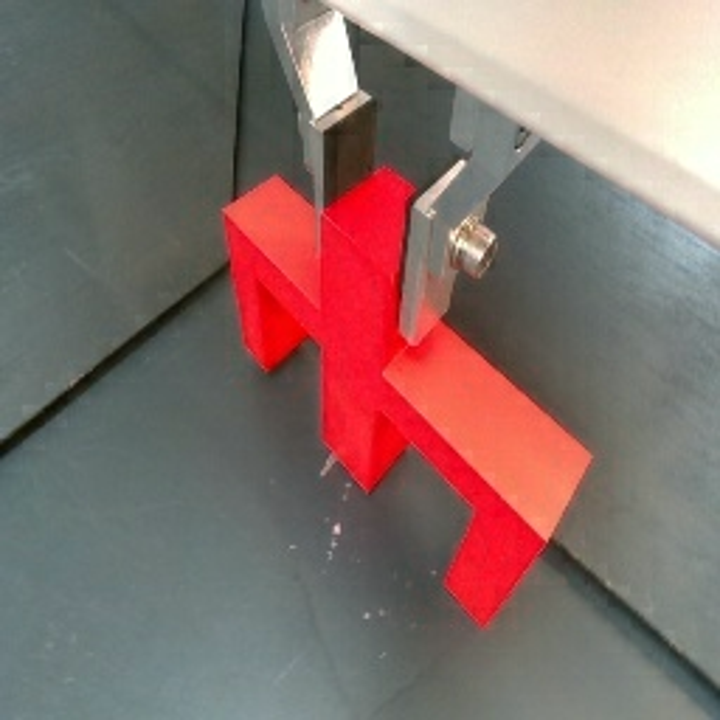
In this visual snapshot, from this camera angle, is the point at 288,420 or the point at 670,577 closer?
the point at 670,577

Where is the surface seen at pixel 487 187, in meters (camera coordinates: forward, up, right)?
(0.102, 0.031, 0.032)

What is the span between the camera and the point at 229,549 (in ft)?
0.631

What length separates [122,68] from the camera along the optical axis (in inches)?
9.67

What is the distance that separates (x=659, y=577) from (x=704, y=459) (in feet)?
0.124

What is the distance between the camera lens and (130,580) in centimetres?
18.5

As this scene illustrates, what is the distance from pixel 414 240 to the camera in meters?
0.118

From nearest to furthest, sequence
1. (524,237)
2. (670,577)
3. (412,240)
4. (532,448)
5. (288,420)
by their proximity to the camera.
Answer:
(412,240) < (532,448) < (670,577) < (524,237) < (288,420)

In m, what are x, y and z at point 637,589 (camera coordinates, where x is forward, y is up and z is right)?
(0.172, -0.067, 0.112)

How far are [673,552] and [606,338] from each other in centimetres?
6.6

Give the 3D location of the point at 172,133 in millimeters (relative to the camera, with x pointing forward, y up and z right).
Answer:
(261, 103, -106)

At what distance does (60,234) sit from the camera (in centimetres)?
22.6

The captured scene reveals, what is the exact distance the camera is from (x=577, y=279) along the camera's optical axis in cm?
18.7

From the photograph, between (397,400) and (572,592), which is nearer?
(397,400)

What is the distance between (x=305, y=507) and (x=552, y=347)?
12.3 cm

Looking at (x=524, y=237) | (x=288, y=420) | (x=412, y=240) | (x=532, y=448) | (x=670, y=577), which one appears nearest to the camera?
(x=412, y=240)

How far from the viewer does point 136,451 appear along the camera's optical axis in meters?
0.217

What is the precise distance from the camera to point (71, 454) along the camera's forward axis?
215 mm

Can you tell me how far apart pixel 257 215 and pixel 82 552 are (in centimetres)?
13.4

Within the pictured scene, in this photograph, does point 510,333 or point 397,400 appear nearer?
point 397,400

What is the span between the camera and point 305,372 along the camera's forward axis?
24.3 centimetres

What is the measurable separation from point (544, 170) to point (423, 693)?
17.2cm

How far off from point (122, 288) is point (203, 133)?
8.8 cm
